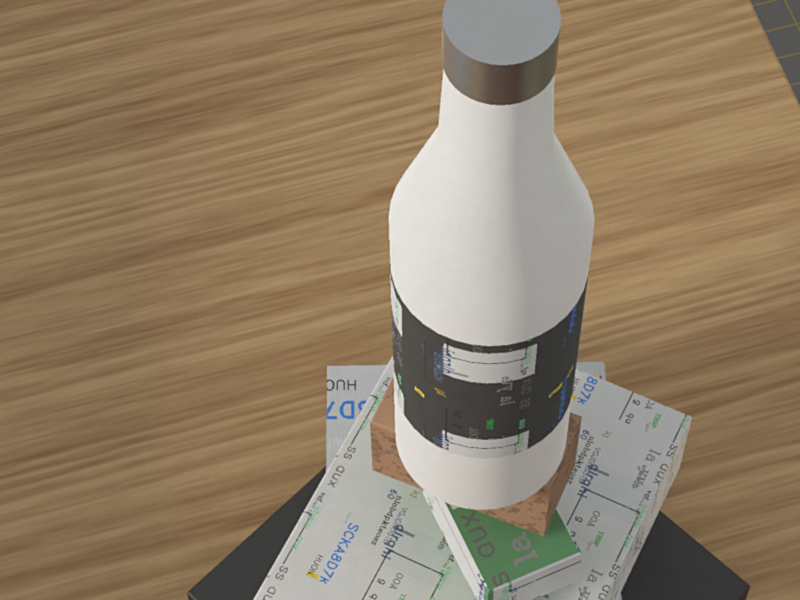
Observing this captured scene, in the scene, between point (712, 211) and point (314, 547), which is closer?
point (314, 547)

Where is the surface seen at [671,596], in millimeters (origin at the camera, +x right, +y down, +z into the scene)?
(111, 122, 826)

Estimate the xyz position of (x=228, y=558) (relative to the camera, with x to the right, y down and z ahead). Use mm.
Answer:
(-71, 107, 837)

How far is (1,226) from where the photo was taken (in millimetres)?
966

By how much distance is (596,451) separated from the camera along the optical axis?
77.7 centimetres

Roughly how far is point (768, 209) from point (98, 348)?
0.325 metres

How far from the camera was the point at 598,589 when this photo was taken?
748mm

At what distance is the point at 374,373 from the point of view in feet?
2.784

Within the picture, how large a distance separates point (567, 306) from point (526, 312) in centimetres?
1.9

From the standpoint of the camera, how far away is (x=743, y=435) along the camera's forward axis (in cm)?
90.4

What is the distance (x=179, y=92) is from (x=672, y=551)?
34.9 cm

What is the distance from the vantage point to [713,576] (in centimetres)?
83.1

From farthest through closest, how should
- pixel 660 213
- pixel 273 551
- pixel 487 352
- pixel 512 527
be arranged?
pixel 660 213 → pixel 273 551 → pixel 512 527 → pixel 487 352

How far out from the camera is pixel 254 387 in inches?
36.20

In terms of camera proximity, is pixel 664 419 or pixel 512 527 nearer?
pixel 512 527

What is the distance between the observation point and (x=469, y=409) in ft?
2.064

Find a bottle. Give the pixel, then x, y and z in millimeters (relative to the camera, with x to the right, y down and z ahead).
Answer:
(489, 266), at (25, -9, 564)

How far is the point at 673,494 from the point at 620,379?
0.201 feet
